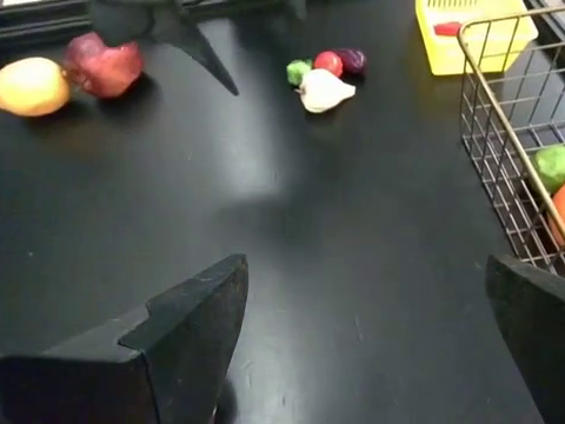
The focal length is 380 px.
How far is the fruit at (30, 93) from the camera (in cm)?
40.0
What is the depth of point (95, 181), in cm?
39.2
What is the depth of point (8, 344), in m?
0.311
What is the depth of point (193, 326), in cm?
7.4
